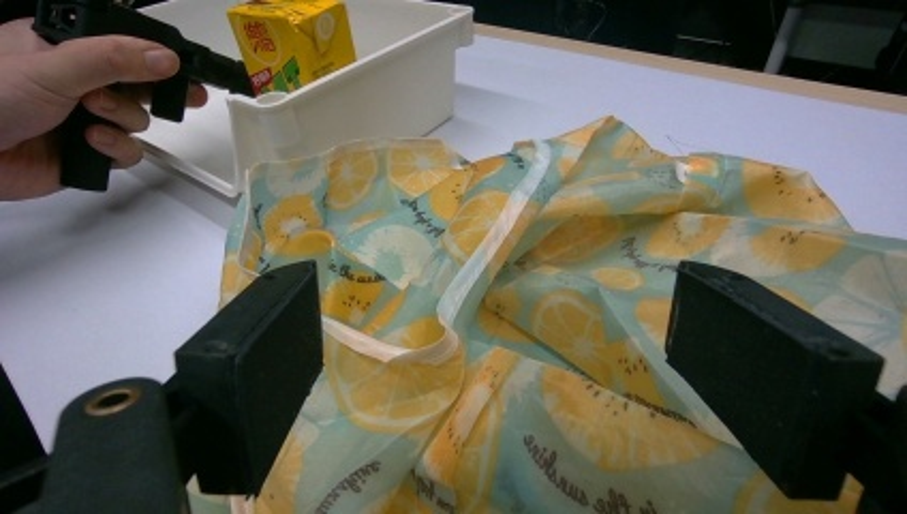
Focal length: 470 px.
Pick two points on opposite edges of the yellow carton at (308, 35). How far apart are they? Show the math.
Physical size ~ 7.3 cm
Endpoints: (243, 54), (348, 24)
Size in the image = sqrt((348 - 243)**2 + (54 - 24)**2) = 109 px
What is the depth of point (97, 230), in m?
0.30
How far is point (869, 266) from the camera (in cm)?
13.3
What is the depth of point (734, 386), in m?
0.08
